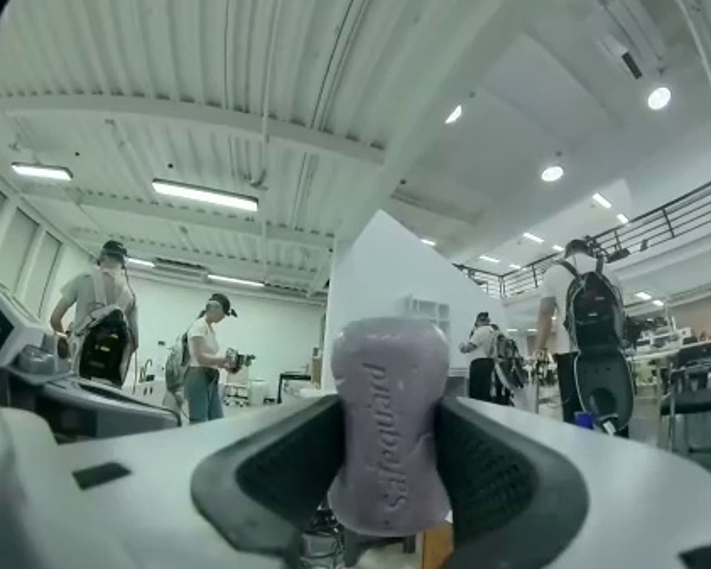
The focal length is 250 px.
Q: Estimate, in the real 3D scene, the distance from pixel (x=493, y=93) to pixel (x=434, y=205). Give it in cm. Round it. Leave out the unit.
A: 340
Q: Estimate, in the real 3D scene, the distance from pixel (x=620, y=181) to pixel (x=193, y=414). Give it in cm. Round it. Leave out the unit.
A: 810
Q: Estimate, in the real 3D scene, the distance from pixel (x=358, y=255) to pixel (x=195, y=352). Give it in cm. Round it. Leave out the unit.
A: 237
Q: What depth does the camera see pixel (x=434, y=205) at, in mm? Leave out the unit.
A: 6594
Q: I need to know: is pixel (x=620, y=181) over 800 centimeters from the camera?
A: No.
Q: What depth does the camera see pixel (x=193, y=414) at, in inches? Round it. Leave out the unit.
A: 75
